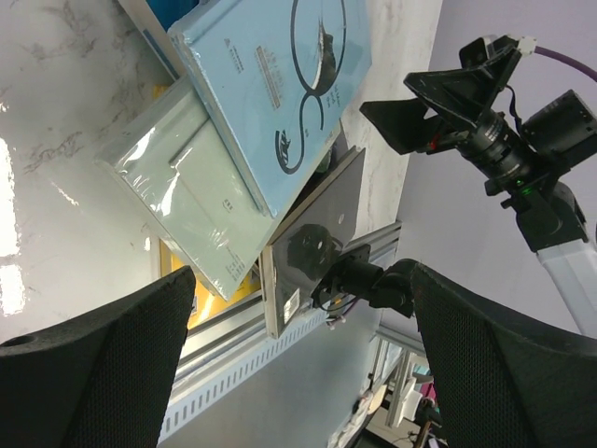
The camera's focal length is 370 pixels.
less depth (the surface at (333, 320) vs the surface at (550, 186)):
the surface at (550, 186)
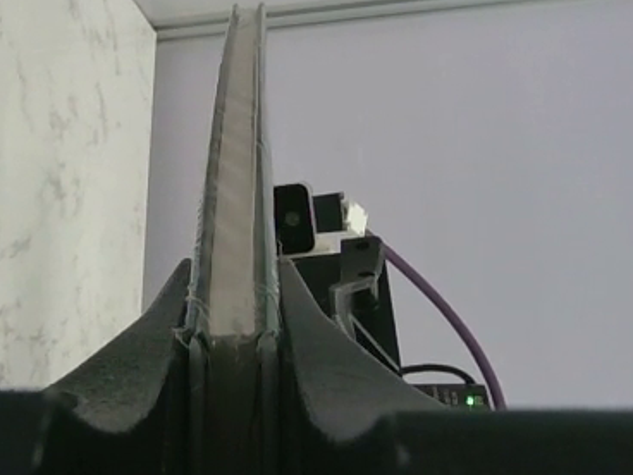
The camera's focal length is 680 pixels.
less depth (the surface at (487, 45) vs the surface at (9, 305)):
the surface at (9, 305)
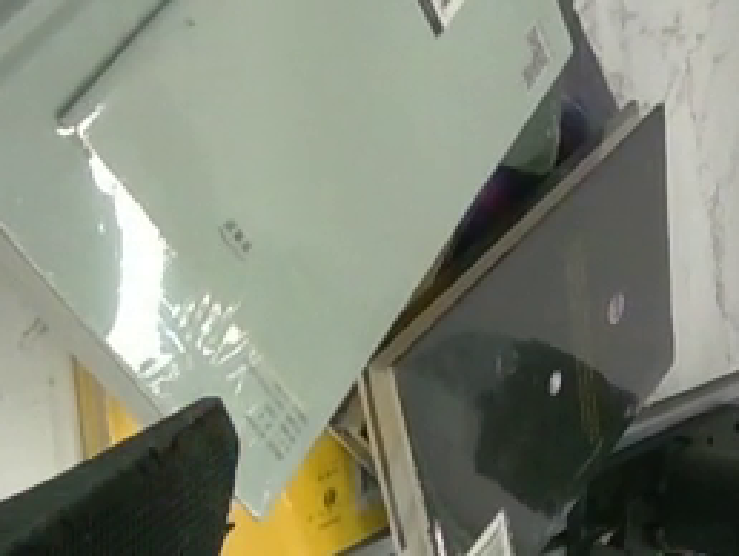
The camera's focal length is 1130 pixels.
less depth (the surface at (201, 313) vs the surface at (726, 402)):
the surface at (201, 313)
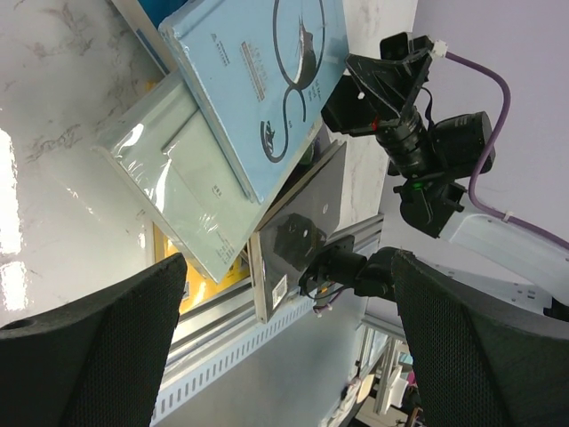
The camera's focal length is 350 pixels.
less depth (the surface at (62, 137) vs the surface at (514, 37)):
the surface at (62, 137)
